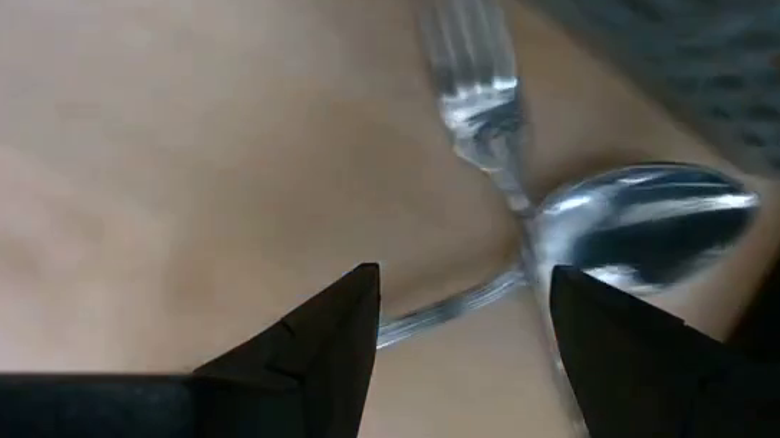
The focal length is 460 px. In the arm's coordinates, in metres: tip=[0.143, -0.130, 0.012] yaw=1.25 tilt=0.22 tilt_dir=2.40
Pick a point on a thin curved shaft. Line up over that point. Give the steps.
Thin curved shaft: at (398, 328)
Where the gripper would land: (453, 250)
Error right in the image: about -0.016 m
Error up in the image: about -0.023 m
Image right, in the arm's axes = (cos(yaw), sin(yaw)) = (cos(1.25), sin(1.25)) = (0.315, 0.949)
Image up, in the arm's axes = (-sin(yaw), cos(yaw)) = (-0.949, 0.315)
Move = error right * image right + error up * image up = -0.016 * (0.315, 0.949) + (-0.023) * (-0.949, 0.315) = (0.017, -0.022) m
New position = tip + move = (0.143, -0.130) + (0.017, -0.022) = (0.160, -0.152) m
Length of the move = sqrt(0.017^2 + (-0.022)^2) = 0.028 m
Lined up to begin with (within 0.02 m)? 0.028 >= 0.02, so no
